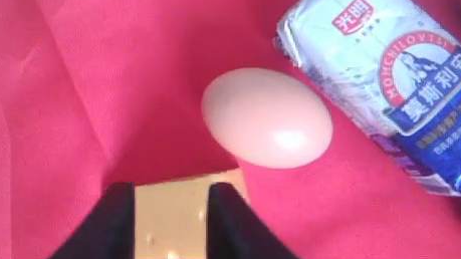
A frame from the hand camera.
Determine whether the egg is wider than 31 millimeters. Yes or no?
=> Yes.
Tell me the distance from the viewpoint to the cheese. Give it in millimetres. Answer in a sentence.
=> Its depth is about 211 millimeters.
how far away is the egg from the camera in this shot
Give it in millimetres. Tell me briefly.
=> Approximately 213 millimeters.
Give me the direct distance from the cheese at [173, 225] to the egg at [266, 116]. Give it in millimetres. Tell me briefly.
=> Around 61 millimeters.
